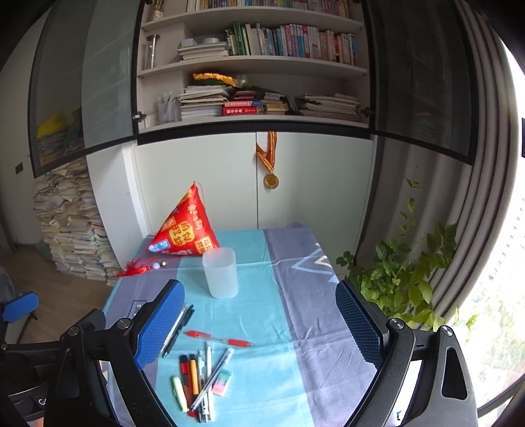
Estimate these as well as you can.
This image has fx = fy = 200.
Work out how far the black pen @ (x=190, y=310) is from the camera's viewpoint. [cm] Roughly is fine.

The distance between the lens and the black pen @ (x=190, y=310) is 39 cm.

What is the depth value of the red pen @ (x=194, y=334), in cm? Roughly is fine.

The distance from the camera to the red pen @ (x=194, y=334) is 34 cm.

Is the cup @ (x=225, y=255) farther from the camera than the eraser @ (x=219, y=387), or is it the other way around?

Of the cup @ (x=225, y=255) and the eraser @ (x=219, y=387), the more distant from the viewpoint is the cup.

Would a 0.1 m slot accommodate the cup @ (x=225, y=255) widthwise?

Yep

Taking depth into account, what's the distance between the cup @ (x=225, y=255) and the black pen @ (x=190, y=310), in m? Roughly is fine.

Measured point to point, the cup @ (x=225, y=255) and the black pen @ (x=190, y=310) are 0.15 m apart.

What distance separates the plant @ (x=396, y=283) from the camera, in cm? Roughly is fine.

The plant @ (x=396, y=283) appears at a camera distance of 52 cm.

